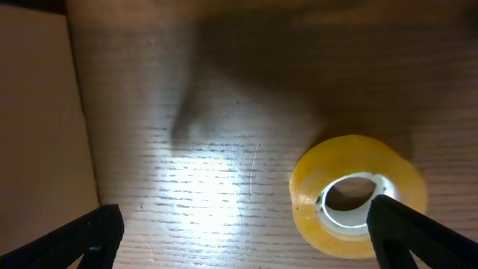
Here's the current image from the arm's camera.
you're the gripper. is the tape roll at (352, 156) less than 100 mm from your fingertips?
yes
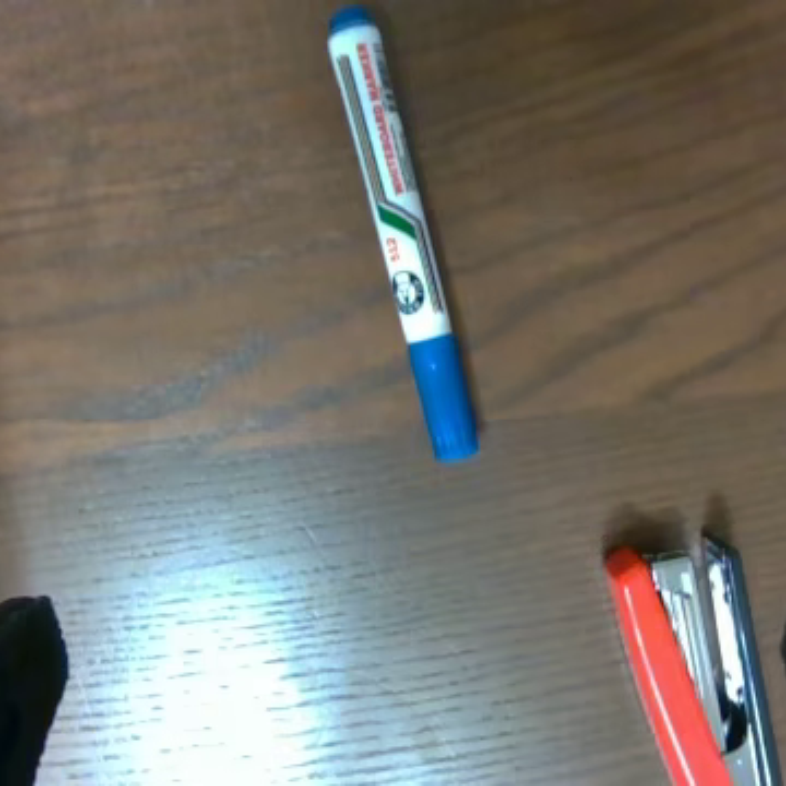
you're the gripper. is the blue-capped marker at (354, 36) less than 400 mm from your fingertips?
yes
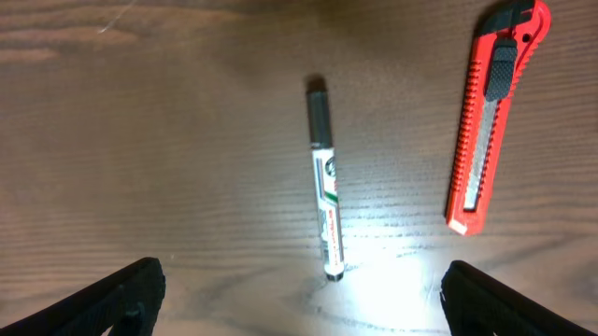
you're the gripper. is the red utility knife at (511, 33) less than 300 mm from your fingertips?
yes
